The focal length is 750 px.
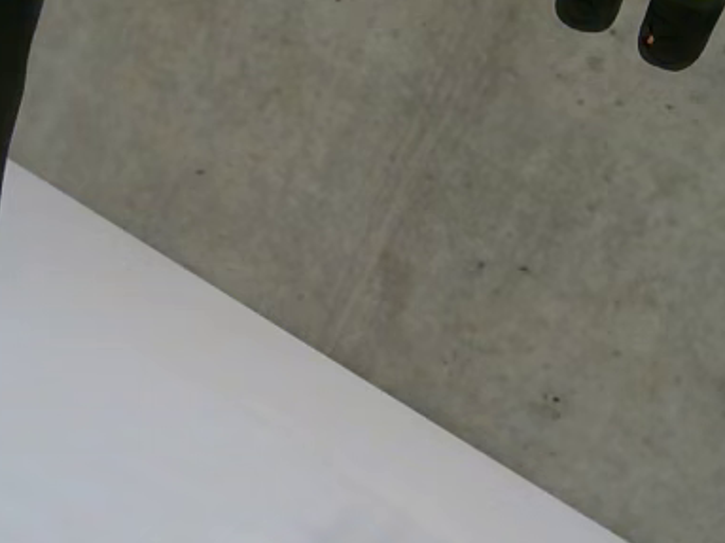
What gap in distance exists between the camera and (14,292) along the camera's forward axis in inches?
23.08

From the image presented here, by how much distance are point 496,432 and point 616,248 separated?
198mm

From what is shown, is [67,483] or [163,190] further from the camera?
[163,190]

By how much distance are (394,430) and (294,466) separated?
146 mm

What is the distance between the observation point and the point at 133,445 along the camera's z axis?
1.545 feet

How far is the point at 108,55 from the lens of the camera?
81.6 centimetres

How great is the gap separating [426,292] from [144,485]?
0.338 meters

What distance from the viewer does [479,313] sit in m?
0.684

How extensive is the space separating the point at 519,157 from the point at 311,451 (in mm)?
308

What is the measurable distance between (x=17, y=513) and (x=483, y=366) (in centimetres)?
42.1

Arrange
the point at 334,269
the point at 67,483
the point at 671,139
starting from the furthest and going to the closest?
1. the point at 334,269
2. the point at 671,139
3. the point at 67,483

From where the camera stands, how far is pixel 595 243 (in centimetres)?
63.8

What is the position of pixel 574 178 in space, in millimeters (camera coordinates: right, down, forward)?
(183, -80, 639)

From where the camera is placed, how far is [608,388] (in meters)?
0.647

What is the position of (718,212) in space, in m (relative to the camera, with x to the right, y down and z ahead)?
(0.287, -0.048, 0.599)

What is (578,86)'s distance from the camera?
63.0cm

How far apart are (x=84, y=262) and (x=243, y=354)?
0.594 ft

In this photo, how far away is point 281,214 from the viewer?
0.752 metres

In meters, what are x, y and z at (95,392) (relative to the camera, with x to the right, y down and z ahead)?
(-0.180, 0.082, 0.506)

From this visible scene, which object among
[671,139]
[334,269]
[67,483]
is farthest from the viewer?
[334,269]

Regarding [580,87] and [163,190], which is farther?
[163,190]

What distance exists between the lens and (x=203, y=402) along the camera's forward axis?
55.7 cm

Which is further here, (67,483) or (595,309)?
(595,309)
